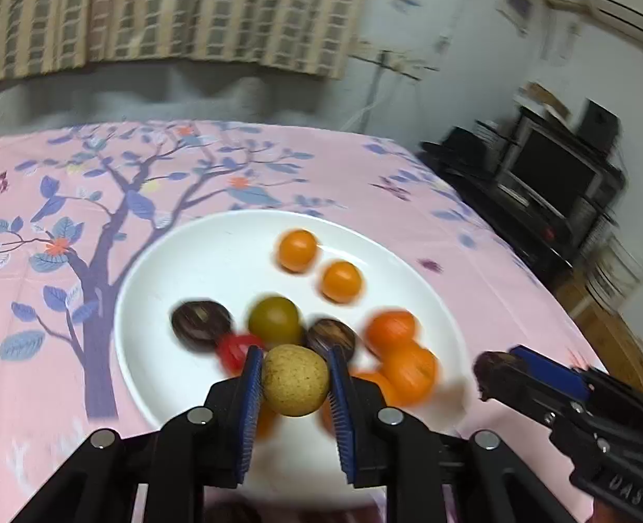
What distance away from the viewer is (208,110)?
910 millimetres

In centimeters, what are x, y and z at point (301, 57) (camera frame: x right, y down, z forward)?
(-4.6, -60.0, 80.6)

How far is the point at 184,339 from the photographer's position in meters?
0.18

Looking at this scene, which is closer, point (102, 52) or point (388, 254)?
point (388, 254)

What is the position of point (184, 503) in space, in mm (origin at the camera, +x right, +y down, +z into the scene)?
(-25, 46, 44)

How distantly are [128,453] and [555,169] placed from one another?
1.61 metres

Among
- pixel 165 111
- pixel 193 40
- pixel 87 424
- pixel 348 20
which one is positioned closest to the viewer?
pixel 87 424

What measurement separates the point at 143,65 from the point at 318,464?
40.70 inches

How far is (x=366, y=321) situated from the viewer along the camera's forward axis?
0.796 ft

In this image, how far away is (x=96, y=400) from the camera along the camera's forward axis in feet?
0.48

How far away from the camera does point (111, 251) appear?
9.54 inches

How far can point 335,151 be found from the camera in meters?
0.57

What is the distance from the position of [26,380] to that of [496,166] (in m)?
1.77

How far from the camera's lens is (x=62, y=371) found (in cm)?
15.1

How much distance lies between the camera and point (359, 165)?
55.9cm

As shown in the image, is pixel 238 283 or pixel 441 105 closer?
pixel 238 283

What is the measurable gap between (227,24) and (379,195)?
667 millimetres

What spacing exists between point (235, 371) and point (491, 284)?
0.34 m

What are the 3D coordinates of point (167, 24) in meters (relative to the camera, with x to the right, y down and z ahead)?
(-0.372, -0.616, 0.583)

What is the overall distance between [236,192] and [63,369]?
0.28 m

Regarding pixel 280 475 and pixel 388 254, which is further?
pixel 388 254

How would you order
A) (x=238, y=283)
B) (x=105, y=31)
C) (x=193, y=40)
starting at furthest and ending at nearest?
(x=193, y=40) → (x=105, y=31) → (x=238, y=283)

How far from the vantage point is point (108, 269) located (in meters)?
0.23
